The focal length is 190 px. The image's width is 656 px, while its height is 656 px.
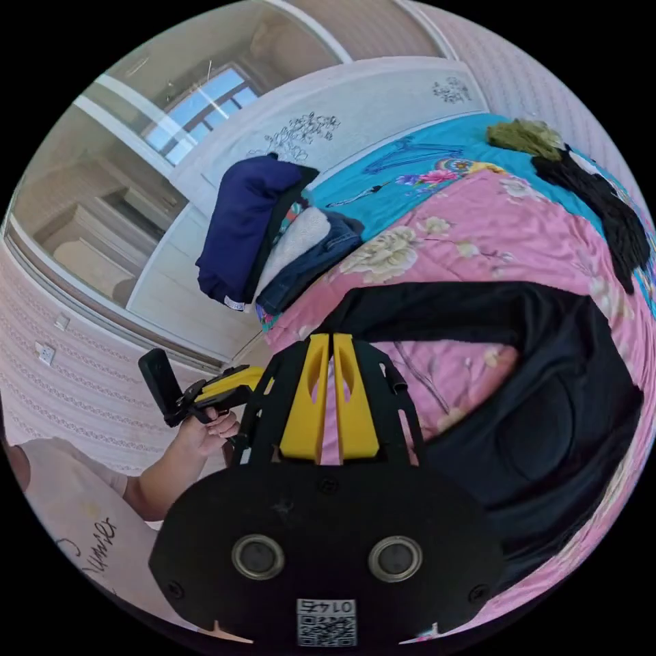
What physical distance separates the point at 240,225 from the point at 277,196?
101 mm

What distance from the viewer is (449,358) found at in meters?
0.264

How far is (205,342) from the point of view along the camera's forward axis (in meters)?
1.339

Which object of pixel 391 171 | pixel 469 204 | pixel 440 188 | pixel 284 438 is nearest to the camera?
pixel 284 438

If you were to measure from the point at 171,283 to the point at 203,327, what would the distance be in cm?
41.9

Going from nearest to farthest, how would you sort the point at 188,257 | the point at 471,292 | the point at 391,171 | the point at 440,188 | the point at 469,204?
the point at 471,292 → the point at 469,204 → the point at 440,188 → the point at 391,171 → the point at 188,257

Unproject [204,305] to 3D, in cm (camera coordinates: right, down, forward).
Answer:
(-81.6, -20.0, 114.4)

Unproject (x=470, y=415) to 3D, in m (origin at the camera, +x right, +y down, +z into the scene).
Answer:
(0.207, 0.115, 0.215)

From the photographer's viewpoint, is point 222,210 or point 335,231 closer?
point 222,210

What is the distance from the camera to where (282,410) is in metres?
0.072

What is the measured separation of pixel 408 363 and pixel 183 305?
1.344m

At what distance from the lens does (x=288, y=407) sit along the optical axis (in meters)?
0.073

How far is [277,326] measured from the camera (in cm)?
51.4

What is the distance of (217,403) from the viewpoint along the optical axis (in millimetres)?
196

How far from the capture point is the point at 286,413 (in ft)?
0.233

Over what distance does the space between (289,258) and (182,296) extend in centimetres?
100.8

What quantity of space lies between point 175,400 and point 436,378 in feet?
1.278

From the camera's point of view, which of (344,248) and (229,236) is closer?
(229,236)

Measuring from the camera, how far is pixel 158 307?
0.979 m

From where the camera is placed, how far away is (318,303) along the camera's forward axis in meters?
0.452

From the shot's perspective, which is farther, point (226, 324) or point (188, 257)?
point (226, 324)

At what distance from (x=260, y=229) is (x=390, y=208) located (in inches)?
15.54

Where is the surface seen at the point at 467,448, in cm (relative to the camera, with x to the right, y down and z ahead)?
(19.6, 15.7, 19.5)
